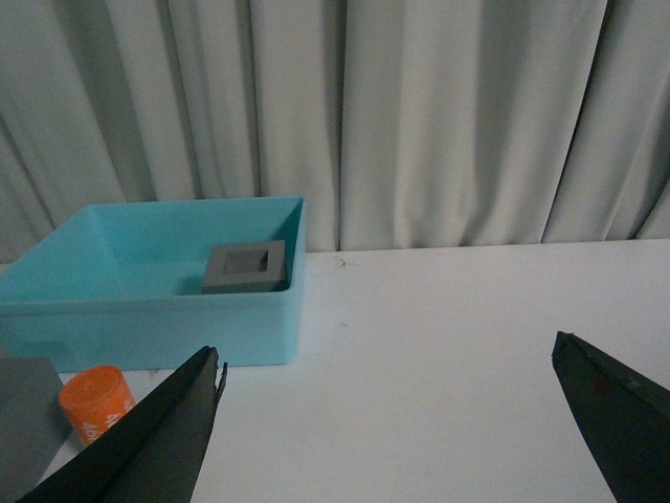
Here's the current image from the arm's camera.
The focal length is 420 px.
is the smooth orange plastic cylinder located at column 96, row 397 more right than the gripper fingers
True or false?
False
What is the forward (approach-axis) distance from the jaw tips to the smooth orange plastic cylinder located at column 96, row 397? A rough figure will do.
Something like 0.15 m.
